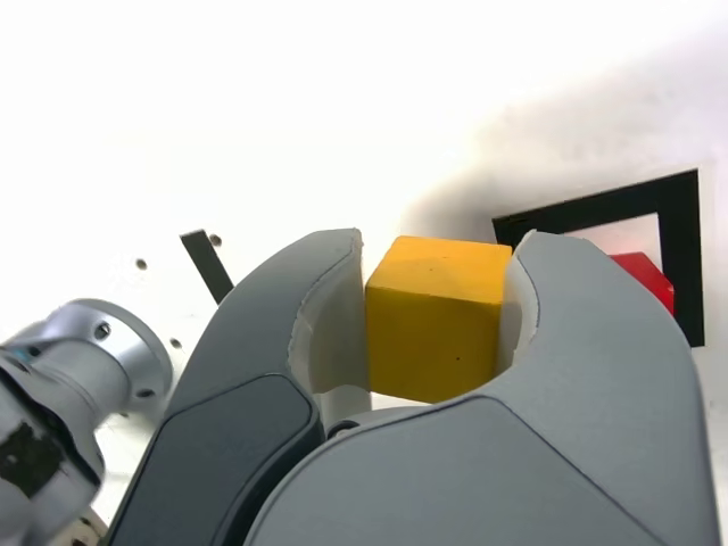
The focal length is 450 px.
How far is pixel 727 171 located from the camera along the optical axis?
209 mm

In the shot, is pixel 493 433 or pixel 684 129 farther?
pixel 684 129

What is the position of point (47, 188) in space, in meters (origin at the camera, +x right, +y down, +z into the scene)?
(-0.209, -0.057, 0.293)

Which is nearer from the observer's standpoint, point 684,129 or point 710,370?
point 684,129

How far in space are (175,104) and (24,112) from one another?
105 millimetres

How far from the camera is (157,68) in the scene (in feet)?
0.793

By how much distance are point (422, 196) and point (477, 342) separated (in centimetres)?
13.8

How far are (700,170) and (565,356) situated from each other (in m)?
0.201

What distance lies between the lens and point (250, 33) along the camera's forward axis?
224 millimetres

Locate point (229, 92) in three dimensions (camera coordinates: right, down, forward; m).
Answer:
(-0.071, -0.098, 0.240)

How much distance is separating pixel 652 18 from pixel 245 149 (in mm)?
205

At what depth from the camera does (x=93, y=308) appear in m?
0.322

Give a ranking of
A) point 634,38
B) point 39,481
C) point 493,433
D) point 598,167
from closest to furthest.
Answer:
1. point 493,433
2. point 634,38
3. point 598,167
4. point 39,481

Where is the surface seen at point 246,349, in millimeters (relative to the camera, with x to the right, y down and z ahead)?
(-22, 14, 84)

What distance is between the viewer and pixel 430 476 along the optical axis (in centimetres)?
5.7

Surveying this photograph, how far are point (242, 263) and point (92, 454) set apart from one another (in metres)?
0.163

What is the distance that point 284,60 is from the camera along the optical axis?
0.744 feet

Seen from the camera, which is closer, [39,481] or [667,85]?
[667,85]

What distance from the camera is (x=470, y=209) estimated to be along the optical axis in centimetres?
24.3

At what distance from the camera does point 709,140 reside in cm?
20.5

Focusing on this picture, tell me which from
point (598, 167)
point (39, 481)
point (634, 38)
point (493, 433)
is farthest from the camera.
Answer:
point (39, 481)

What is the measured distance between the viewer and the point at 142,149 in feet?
0.873

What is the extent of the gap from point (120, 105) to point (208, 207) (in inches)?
2.97
